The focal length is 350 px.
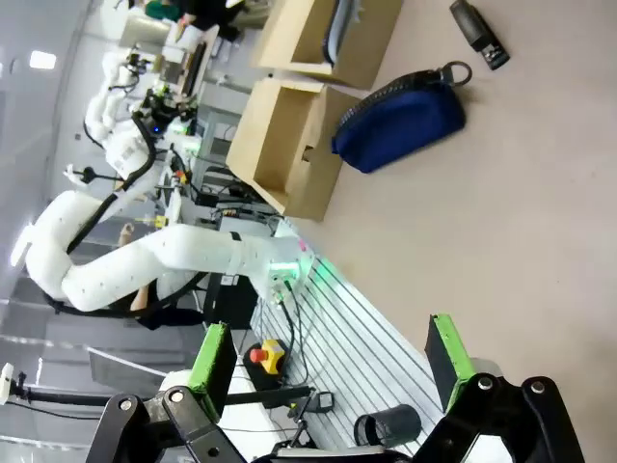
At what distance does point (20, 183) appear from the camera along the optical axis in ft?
10.814

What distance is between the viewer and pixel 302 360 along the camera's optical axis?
3.009ft

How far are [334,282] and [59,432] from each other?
296.0 cm

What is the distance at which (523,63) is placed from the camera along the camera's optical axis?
332mm

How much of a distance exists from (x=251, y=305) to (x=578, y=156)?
237.2 centimetres

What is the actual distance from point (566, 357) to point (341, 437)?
0.615m

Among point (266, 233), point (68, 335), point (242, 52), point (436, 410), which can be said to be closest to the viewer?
point (436, 410)

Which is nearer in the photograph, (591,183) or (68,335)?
(591,183)

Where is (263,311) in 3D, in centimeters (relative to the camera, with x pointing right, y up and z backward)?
(-14.4, -23.6, -113.9)

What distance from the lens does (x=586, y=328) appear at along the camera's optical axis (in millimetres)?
257

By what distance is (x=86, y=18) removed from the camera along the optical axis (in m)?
4.072

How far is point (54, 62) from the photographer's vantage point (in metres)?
3.401

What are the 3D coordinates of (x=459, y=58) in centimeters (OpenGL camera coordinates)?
(21.3, 25.4, -41.6)

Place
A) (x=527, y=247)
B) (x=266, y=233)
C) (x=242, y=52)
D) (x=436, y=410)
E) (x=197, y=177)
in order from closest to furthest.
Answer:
1. (x=527, y=247)
2. (x=436, y=410)
3. (x=197, y=177)
4. (x=266, y=233)
5. (x=242, y=52)

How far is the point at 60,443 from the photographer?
6.714 feet

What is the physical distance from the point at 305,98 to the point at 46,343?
4058mm

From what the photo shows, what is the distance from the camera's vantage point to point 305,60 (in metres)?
0.686

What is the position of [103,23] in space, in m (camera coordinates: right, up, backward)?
(-3.329, 3.526, -4.278)

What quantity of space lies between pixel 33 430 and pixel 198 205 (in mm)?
2416

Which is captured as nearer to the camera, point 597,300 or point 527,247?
point 597,300

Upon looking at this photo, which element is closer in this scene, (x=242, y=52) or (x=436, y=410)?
(x=436, y=410)

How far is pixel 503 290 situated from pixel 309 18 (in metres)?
0.640

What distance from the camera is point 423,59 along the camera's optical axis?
0.476 meters
